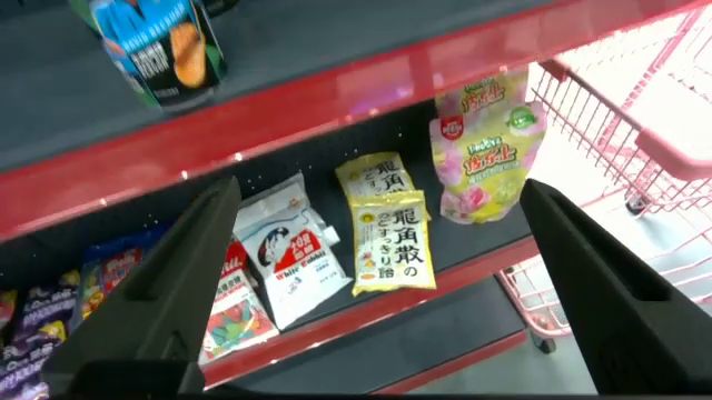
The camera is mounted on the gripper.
farther from camera: the spot at pixel (512, 332) or the spot at pixel (227, 109)? The spot at pixel (512, 332), it's more distant.
The spot at pixel (676, 155) and the spot at pixel (651, 233): how much farther off is the second one? Just about 70.7 cm.
Kindly provide the distance between the spot at pixel (239, 319) and the spot at pixel (56, 81). Best guess: 40.0 cm.
Estimate the true distance between the spot at pixel (227, 109) and the spot at pixel (676, 155). Close to 50.0 cm.
I'd like the distance from the camera to the spot at pixel (66, 269). It's about 69.1 cm away.
